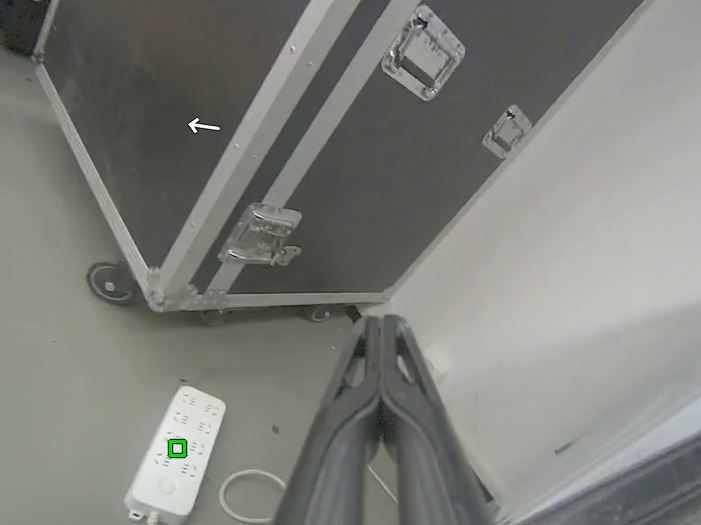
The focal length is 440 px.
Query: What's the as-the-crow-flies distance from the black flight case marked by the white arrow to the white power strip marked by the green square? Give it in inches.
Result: 21.9 inches
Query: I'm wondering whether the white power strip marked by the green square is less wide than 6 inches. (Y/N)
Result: Y
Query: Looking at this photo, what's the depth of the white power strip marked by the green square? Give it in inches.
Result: 28.9 inches
